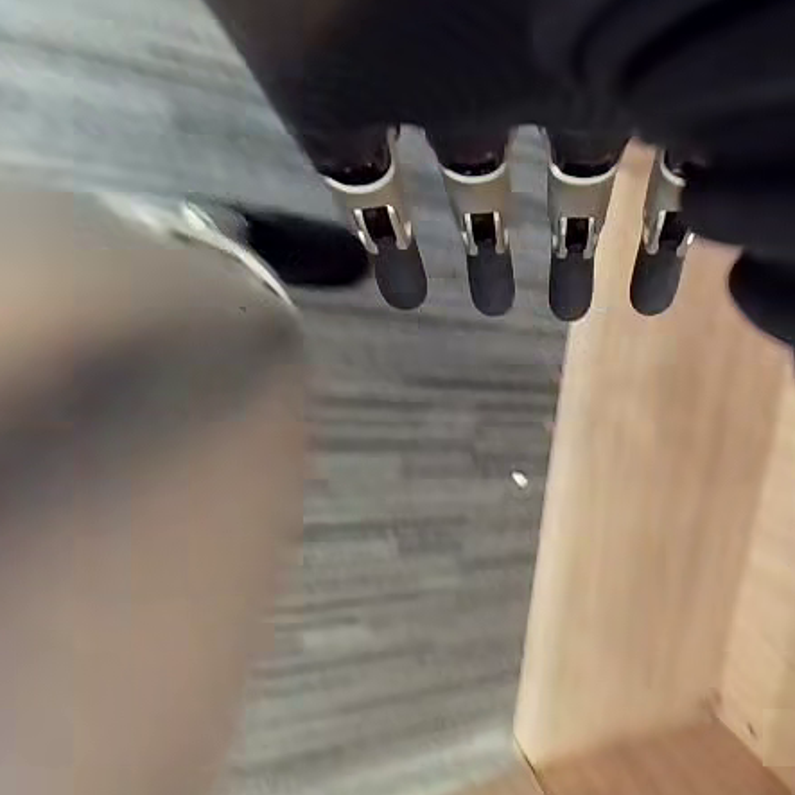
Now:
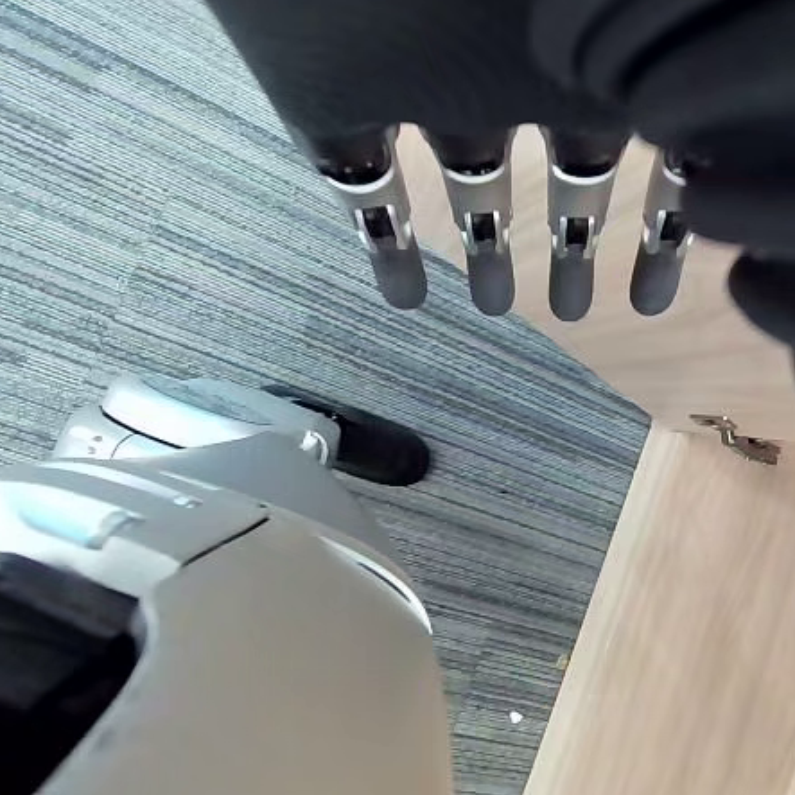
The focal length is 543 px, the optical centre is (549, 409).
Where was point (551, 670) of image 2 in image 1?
[541, 435]
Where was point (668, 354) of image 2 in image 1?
hidden
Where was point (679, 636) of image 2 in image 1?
[651, 379]
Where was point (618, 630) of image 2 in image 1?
[594, 385]
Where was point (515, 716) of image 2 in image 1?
[519, 478]
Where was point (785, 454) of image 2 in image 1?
hidden
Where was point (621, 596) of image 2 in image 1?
[592, 354]
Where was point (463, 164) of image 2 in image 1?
on the gripper
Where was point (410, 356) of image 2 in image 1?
hidden
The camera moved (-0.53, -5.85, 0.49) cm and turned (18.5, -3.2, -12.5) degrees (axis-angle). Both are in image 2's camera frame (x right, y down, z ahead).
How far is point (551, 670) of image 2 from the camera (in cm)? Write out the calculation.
Match in image 1: (541, 435)
Lens distortion: small
Corrected for the turn = (541, 435) rotated by (-18.5, 3.2, 12.5) degrees = (546, 620)
Disparity in y = 620 - 670 = -50 px
Pixels from centre = 620 - 409 = 211 px
Depth = (focal length × move down - pixels from centre × move ahead) / disparity = (543 × (-5.85) - 211 × 0.49) / (-50) = (-3176.55 - 103.39) / (-50) = -3279.94 / (-50) = 65.6 cm
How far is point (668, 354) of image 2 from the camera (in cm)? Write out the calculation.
Match in image 1: hidden, so can't triangulate
Depth by eye ≈ 45.7 cm
